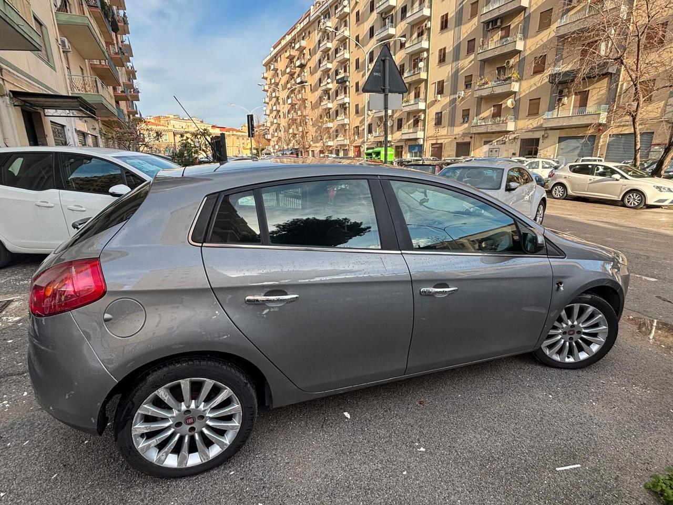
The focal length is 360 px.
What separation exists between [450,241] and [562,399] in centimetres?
138

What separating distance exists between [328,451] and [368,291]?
954mm

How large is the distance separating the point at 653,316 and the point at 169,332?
4592 millimetres

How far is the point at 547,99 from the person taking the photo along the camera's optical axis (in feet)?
89.2

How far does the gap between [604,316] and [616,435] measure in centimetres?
94

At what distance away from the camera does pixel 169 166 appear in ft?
19.0

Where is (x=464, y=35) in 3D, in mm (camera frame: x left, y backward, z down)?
(-11651, -32469, -19737)

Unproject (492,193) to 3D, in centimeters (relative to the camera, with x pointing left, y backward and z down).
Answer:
(-327, -748, -124)

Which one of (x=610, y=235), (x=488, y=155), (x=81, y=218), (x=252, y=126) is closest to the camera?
(x=81, y=218)

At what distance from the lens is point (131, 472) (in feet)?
6.21

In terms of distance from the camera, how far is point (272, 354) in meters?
1.88

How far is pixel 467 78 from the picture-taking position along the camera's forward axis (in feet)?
107

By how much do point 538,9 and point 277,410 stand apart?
34.9 meters

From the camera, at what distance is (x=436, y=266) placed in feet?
6.98

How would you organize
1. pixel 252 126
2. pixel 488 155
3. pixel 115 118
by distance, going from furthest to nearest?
pixel 488 155, pixel 115 118, pixel 252 126

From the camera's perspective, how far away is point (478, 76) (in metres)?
31.7

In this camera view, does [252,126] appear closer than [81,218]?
No

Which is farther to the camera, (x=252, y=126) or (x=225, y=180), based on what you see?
(x=252, y=126)

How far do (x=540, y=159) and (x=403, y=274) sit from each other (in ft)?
70.3

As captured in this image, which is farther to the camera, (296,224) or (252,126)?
(252,126)

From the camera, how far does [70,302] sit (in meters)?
1.62

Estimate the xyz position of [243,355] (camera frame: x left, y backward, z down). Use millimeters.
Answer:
(475, -1817, 524)

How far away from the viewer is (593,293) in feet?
9.20
